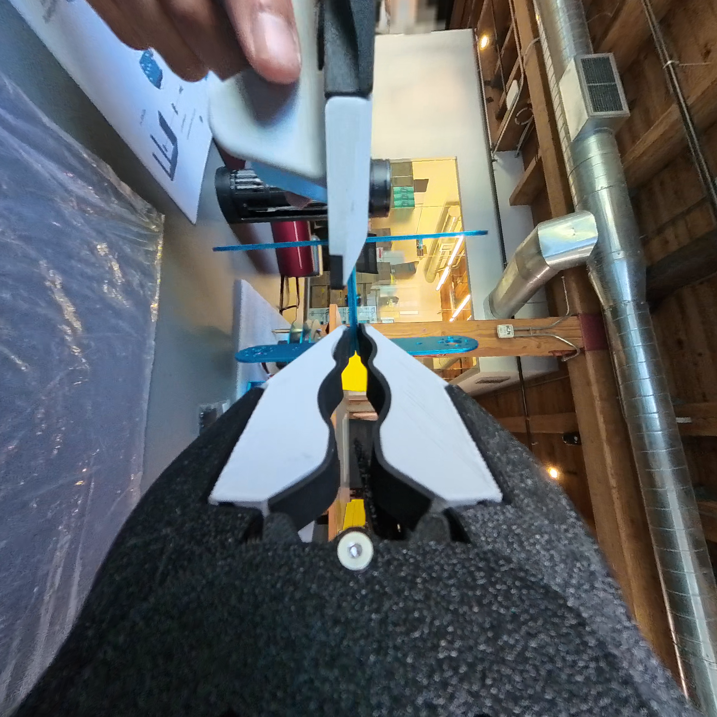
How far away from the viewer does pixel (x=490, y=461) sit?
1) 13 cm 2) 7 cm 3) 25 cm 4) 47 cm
2)
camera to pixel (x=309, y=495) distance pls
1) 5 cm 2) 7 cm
2)
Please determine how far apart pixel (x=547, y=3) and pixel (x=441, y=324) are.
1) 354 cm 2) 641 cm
1)
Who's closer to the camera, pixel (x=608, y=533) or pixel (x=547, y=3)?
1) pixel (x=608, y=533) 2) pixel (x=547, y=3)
1)
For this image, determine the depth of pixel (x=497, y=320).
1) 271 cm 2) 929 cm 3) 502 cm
1)
